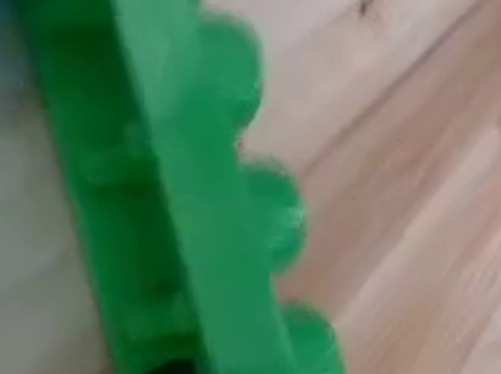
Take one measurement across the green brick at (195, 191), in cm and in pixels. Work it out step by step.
True span ≈ 4.1 cm
Edge pixels: (77, 224), (276, 169)
Apparent span = sqrt((276 - 77)^2 + (224 - 169)^2) = 206 px
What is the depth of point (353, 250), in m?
0.172
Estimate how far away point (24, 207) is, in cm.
12.2
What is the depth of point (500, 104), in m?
0.227
